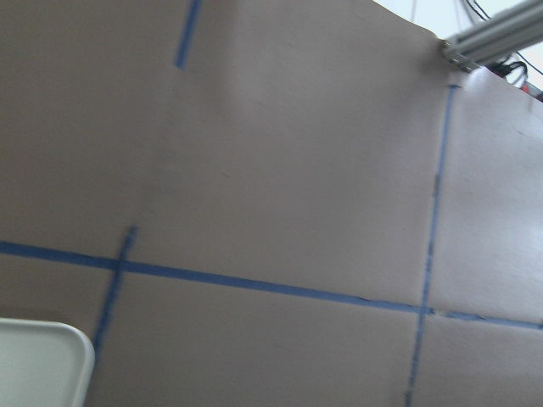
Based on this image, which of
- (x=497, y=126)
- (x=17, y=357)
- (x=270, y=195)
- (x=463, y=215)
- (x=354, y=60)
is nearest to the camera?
(x=17, y=357)

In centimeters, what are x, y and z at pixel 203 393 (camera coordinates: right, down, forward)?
(-6.8, 18.5, 38.9)

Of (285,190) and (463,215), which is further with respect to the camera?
(463,215)

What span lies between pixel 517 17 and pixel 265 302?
0.483 meters

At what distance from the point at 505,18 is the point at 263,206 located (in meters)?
0.415

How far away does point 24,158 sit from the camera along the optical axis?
1.084 feet

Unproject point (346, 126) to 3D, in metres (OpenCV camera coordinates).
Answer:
(0.094, -0.100, 0.497)

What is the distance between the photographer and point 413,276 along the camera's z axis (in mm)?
536

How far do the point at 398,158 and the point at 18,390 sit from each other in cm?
48.5

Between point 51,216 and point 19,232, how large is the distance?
0.027 metres

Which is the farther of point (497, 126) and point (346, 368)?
point (497, 126)

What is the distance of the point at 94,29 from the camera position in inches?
14.33

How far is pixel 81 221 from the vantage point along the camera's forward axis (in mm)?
348

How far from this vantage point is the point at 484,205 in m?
0.619

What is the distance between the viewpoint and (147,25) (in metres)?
0.387

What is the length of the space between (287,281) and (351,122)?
21.7 cm

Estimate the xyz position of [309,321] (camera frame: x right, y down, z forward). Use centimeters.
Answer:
(4.3, 13.3, 45.3)

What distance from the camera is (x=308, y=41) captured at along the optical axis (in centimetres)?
47.8

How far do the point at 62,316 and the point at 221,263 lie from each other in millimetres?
149

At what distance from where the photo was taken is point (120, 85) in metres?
0.371

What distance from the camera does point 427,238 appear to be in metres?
0.553

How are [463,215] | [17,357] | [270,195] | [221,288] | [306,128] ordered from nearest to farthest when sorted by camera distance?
1. [17,357]
2. [221,288]
3. [270,195]
4. [306,128]
5. [463,215]
